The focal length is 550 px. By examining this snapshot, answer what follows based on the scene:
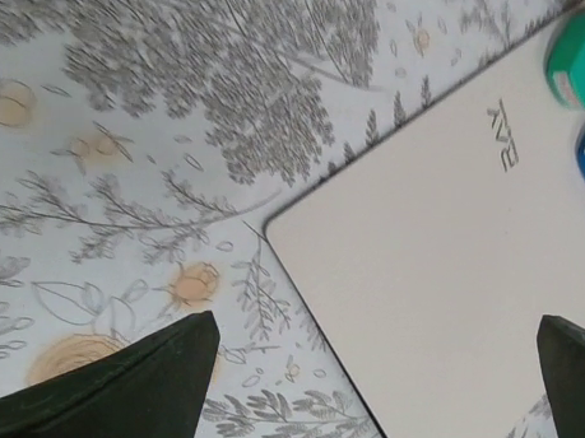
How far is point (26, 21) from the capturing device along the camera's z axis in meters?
0.195

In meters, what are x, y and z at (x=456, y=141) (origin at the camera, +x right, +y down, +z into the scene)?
(0.090, -0.042, 0.292)

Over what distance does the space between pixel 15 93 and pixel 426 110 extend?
0.592ft

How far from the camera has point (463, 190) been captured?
30.1 centimetres

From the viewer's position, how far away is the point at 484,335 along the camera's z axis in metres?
0.331

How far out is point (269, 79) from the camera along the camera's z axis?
238mm

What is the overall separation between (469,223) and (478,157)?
0.038 metres

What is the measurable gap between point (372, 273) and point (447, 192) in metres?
0.063

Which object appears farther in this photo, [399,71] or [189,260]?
[399,71]

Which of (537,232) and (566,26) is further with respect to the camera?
(537,232)

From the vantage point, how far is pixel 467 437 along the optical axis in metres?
0.339

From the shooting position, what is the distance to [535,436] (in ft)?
1.368

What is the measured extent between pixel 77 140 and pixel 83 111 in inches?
0.41

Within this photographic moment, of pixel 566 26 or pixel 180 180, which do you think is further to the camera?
pixel 566 26

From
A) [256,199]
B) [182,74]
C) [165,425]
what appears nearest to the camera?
[165,425]

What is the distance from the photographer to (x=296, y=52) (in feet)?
0.791

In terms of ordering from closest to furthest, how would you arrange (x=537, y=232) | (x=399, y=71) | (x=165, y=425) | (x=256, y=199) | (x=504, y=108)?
1. (x=165, y=425)
2. (x=256, y=199)
3. (x=399, y=71)
4. (x=504, y=108)
5. (x=537, y=232)

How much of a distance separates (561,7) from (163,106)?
0.804ft

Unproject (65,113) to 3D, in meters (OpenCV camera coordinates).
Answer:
(-0.077, -0.036, 0.206)

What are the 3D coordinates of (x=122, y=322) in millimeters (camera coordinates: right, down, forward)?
(-67, 42, 231)

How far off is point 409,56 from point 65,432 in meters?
0.235

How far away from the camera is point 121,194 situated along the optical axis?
220 millimetres

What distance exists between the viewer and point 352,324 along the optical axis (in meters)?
0.280
